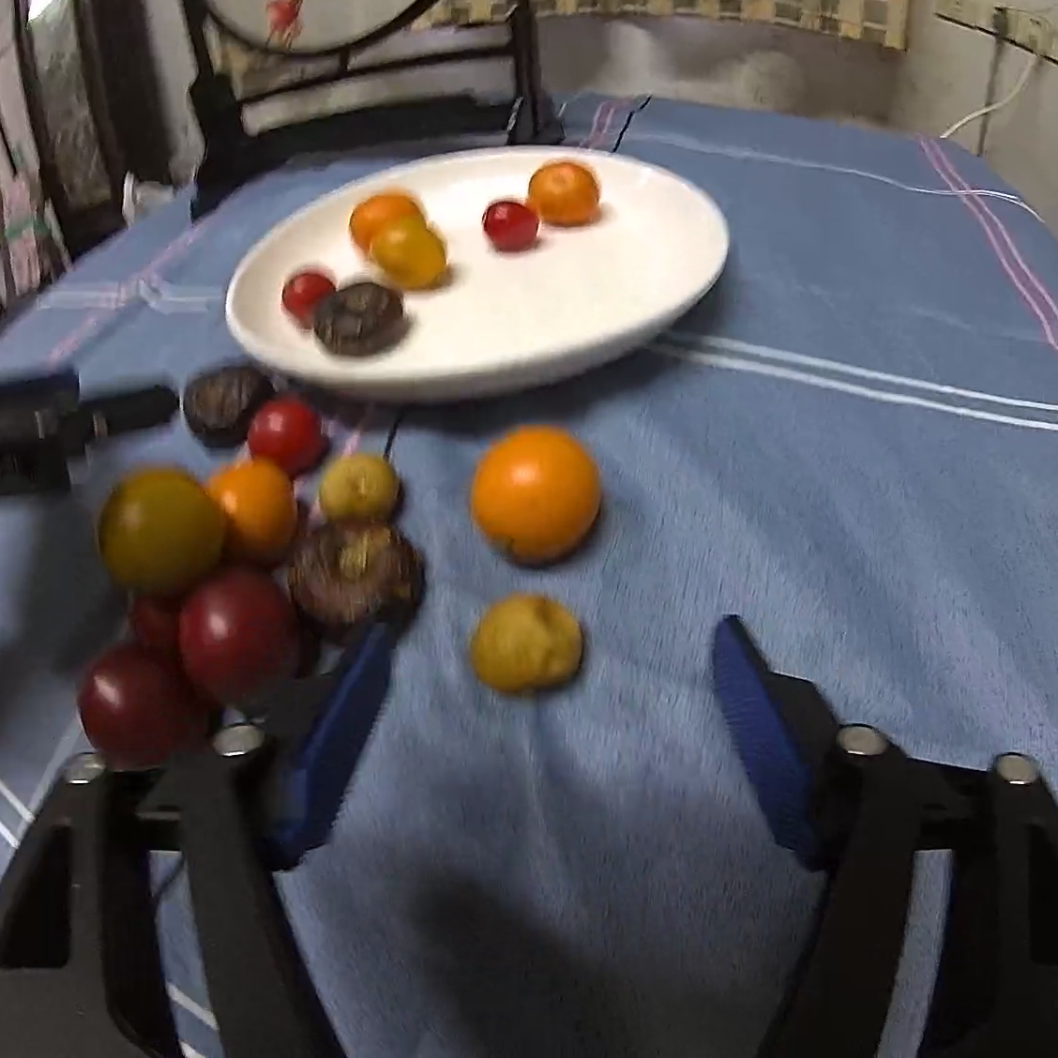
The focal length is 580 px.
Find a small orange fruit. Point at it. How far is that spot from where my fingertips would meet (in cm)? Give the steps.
Where the fingertips would meet: pixel (558, 636), depth: about 12.9 cm
Small orange fruit: pixel (536, 488), depth: about 15.9 cm
Ahead = object depth - fingertip depth = 15.9 - 12.9 = 3.0 cm
Right of the fingertips: about -0.6 cm
Down from the fingertips: about -3.3 cm
Total distance = sqrt(ahead^2 + right^2 + down^2) = sqrt(3.0^2 + (-0.6)^2 + (-3.3)^2) = 4.5 cm
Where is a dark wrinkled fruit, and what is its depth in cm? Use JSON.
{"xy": [359, 319], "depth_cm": 23.5}
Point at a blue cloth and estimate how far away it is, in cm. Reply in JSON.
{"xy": [901, 450], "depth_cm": 19.4}
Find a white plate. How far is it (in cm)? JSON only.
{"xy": [531, 319], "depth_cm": 25.9}
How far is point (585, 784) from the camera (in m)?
0.13
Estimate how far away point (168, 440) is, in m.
0.23
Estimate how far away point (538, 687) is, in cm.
14.0
